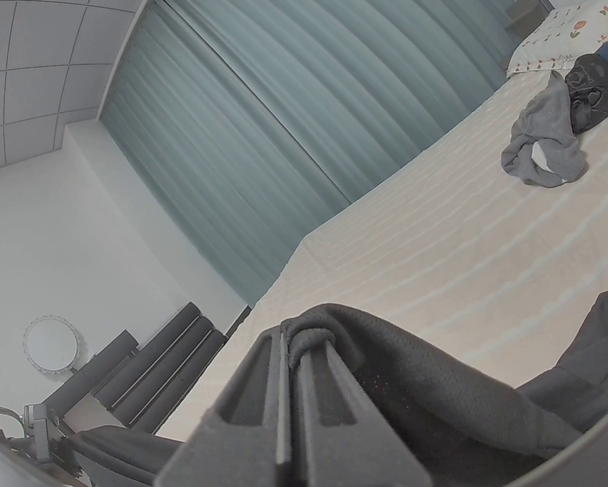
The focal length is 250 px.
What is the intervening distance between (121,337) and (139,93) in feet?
7.355

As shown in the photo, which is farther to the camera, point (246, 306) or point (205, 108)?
point (246, 306)

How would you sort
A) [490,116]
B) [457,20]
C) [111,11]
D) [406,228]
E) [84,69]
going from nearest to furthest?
[406,228] < [490,116] < [457,20] < [111,11] < [84,69]

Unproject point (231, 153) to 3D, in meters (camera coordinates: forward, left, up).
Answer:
(1.915, 0.589, 0.718)

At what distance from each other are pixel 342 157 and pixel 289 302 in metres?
1.133

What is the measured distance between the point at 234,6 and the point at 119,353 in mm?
2806

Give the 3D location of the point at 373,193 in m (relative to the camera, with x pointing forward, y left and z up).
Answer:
(1.319, -0.376, 0.259)

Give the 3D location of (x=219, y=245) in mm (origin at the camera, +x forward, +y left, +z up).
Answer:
(2480, 838, -37)

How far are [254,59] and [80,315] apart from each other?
261.8cm

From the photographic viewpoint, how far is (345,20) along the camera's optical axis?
1.186 metres

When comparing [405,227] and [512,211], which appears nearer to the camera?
[512,211]

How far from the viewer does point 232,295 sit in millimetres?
2703

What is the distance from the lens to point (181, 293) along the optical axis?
7.710ft

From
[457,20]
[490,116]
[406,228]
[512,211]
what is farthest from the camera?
[457,20]

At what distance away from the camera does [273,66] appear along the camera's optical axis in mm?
1460

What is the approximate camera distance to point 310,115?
157.4cm

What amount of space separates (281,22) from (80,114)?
8.063 feet

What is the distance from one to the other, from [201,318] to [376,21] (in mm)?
2786

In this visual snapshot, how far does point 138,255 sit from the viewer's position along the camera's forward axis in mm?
2318

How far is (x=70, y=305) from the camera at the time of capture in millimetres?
1754

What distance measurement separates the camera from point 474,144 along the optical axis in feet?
2.487

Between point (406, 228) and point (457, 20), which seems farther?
point (457, 20)

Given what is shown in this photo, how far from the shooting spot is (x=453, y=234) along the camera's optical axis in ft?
1.699
